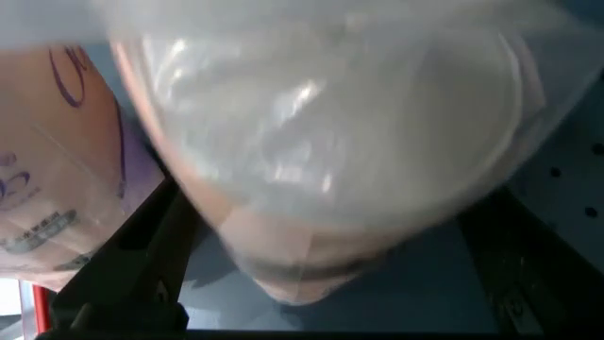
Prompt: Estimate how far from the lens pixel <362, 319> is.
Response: That's 19.5cm.

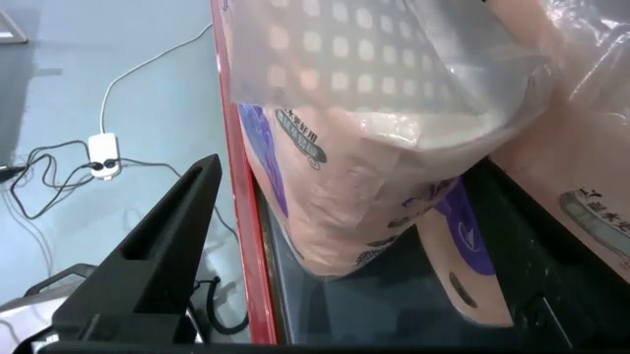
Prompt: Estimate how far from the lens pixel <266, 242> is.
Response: That's 26.9cm.

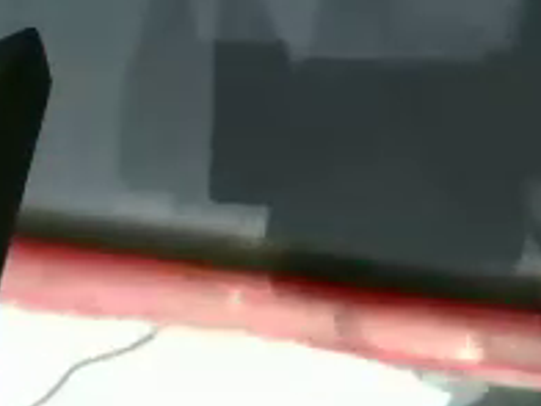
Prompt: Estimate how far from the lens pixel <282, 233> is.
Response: That's 19.8cm.

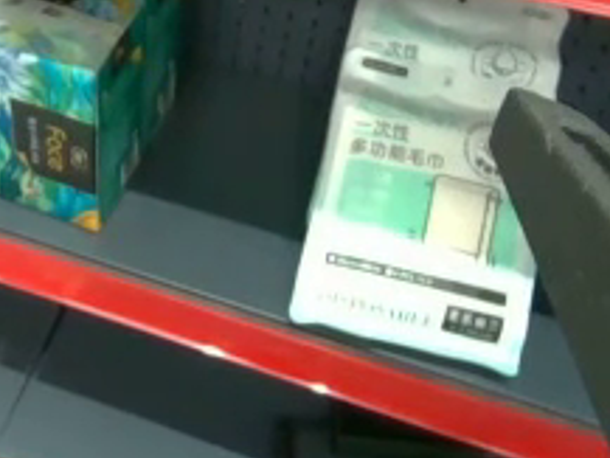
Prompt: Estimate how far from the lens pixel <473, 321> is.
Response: That's 73.4cm.

